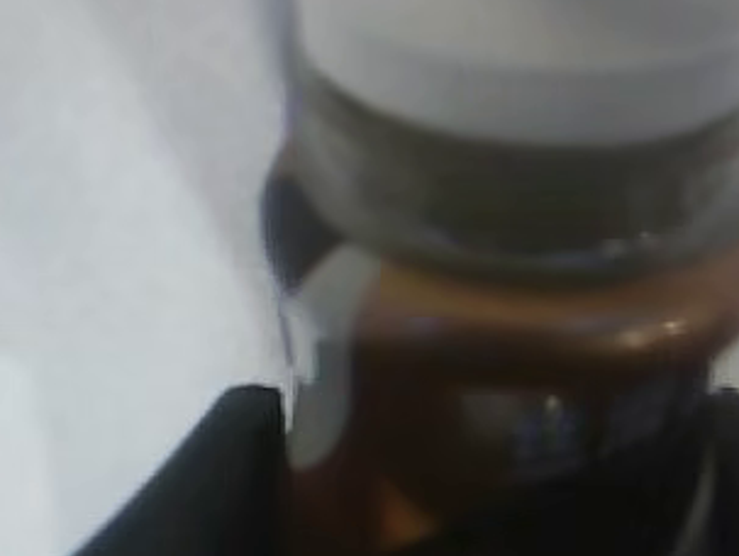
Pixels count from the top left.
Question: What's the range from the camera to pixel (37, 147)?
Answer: 11.7 cm

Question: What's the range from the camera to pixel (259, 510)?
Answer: 10.4 cm

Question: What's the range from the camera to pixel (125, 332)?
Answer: 13.1 cm

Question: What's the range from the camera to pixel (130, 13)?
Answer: 10.7 cm

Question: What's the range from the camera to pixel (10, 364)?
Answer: 13.6 cm

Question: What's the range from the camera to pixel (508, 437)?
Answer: 8.6 cm

